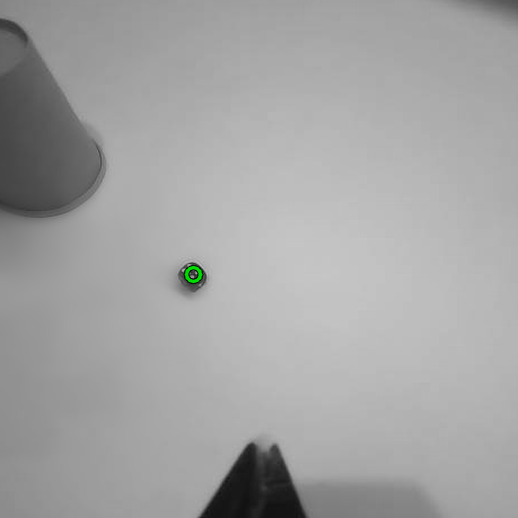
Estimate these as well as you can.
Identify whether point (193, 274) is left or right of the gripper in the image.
The side of the gripper that point (193, 274) is on is the left.
